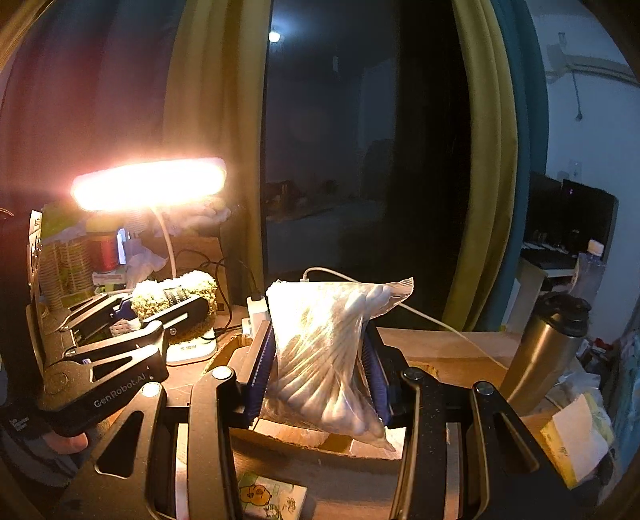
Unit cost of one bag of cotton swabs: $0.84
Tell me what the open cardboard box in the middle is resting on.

The open cardboard box is resting on the table.

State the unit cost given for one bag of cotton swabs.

The unit cost is $0.84.

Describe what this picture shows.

A black robotic gripper holds a clear plastic bag of white items above a cluttered table with a lit lamp and a metal flask, in front of a dark window with curtains.

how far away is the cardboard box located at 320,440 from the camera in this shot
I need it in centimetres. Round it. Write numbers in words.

twenty-two centimetres

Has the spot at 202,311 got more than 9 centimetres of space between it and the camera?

yep

